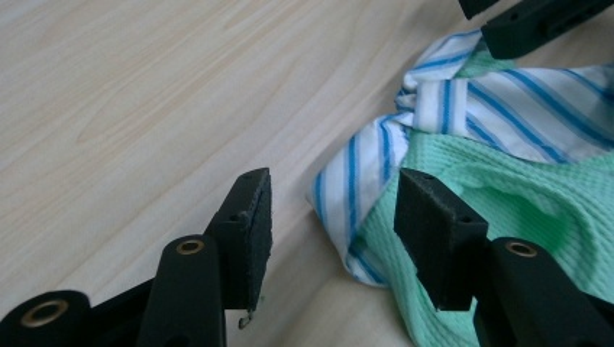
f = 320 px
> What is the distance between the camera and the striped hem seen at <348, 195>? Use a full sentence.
Relative to the camera, the striped hem seen at <348, 195> sits at a depth of 12.3 cm.
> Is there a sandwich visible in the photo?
No, there is no sandwich in view.
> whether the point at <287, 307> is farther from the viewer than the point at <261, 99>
No.
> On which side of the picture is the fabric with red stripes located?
The stripes are blue; the right side.
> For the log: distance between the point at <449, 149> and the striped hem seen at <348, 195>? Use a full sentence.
The estimated distance from the striped hem seen at <348, 195> to the point at <449, 149> is 4.6 cm.
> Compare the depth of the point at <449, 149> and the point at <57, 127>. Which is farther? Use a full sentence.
Measured from the camera, the farther of the point at <449, 149> and the point at <57, 127> is the point at <57, 127>.
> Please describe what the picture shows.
The picture shows black gripper fingers near a crumpled green textured cloth with a blue-and-white striped border, lying on a pale wood-grain surface.
